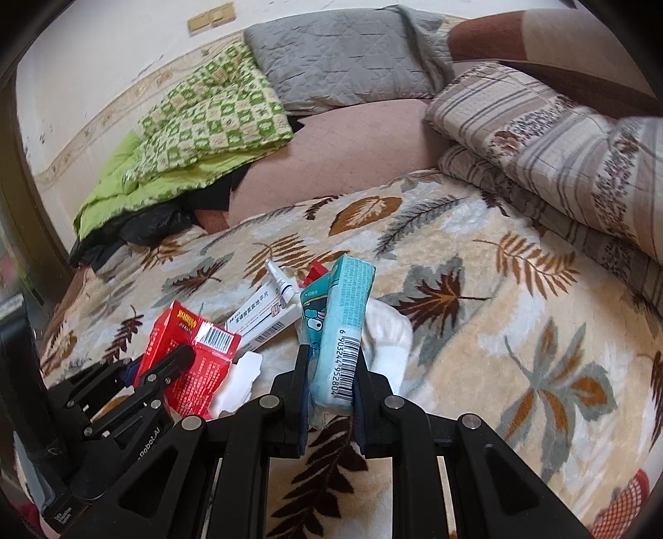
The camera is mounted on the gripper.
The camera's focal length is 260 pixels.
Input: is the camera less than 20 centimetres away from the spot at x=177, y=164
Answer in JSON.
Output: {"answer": false}
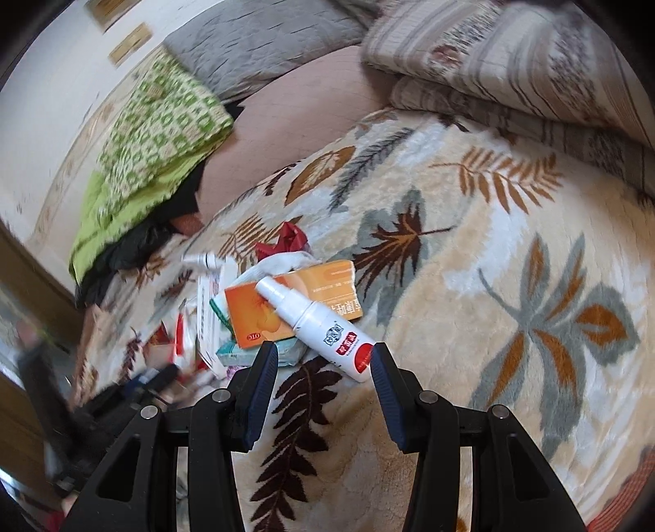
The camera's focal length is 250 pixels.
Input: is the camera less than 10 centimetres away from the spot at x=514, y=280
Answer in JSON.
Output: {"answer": false}
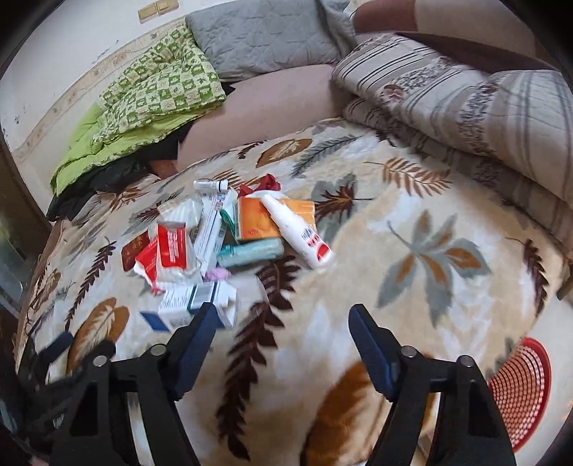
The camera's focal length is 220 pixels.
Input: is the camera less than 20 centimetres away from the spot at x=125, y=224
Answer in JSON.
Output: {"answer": false}
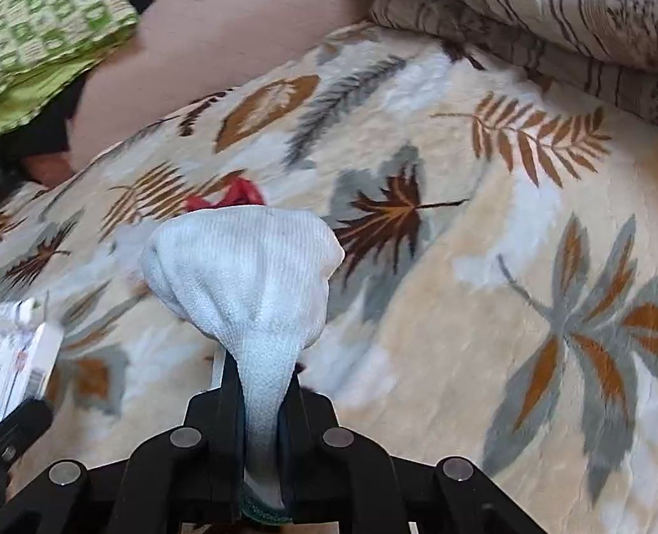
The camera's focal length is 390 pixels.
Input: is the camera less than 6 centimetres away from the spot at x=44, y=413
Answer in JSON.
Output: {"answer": false}
